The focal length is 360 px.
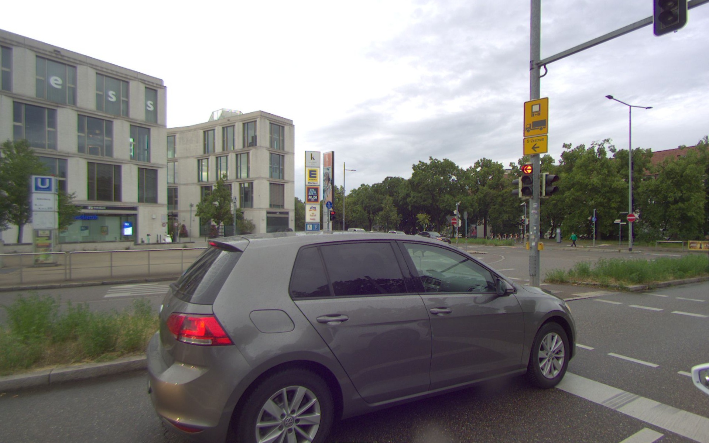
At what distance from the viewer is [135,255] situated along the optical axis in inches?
784

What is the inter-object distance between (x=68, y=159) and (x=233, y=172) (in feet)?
67.9

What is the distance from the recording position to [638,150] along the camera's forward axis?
5320 centimetres

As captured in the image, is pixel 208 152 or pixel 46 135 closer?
pixel 46 135

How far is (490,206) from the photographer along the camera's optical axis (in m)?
56.4

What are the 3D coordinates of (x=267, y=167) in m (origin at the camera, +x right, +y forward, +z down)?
(-12.16, 49.37, -7.47)

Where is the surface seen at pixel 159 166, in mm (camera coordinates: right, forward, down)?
(-20521, 37729, -5787)

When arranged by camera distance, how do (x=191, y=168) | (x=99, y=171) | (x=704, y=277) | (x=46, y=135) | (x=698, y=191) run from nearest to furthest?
(x=704, y=277), (x=46, y=135), (x=99, y=171), (x=698, y=191), (x=191, y=168)

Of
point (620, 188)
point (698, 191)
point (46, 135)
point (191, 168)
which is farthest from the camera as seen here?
point (191, 168)

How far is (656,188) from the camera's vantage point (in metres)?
42.3

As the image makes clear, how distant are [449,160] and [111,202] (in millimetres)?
47677

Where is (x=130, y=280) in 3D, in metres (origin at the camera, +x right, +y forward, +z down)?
(-7.38, 11.84, 1.74)

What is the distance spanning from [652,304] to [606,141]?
51.0 m

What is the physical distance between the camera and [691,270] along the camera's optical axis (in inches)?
498

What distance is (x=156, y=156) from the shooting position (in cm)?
3740

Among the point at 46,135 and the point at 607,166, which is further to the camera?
the point at 607,166

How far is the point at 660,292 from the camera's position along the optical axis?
29.3 feet

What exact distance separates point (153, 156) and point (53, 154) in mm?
8060

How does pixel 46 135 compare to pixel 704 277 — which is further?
pixel 46 135

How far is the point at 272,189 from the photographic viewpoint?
50448 millimetres

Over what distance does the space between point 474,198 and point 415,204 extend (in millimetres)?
12892

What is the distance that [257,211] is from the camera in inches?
1895

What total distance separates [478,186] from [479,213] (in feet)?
15.7
